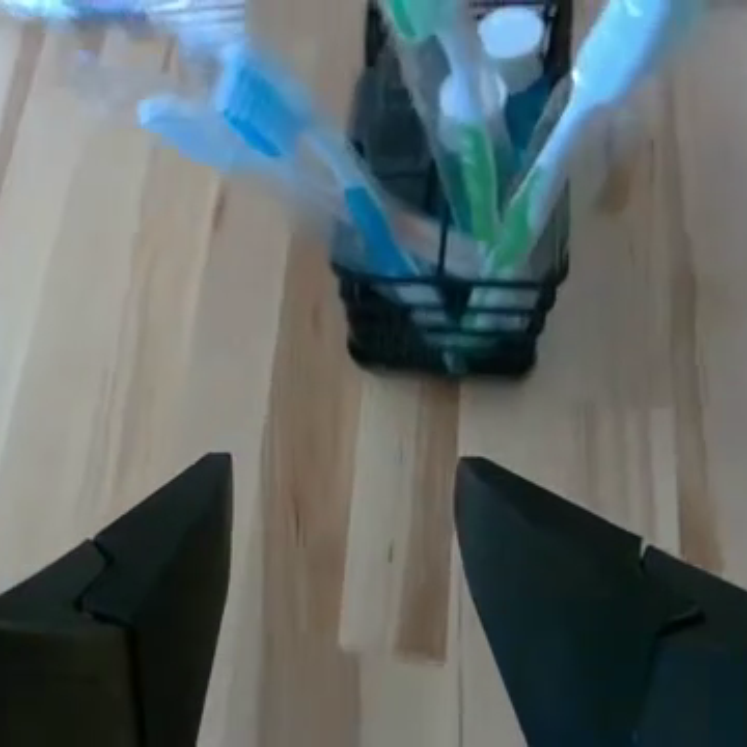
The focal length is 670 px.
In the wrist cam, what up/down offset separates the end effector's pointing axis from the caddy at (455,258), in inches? up: 0.6 in
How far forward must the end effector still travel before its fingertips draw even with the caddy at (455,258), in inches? 5.3 in
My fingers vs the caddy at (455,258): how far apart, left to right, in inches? right: 1.9 in
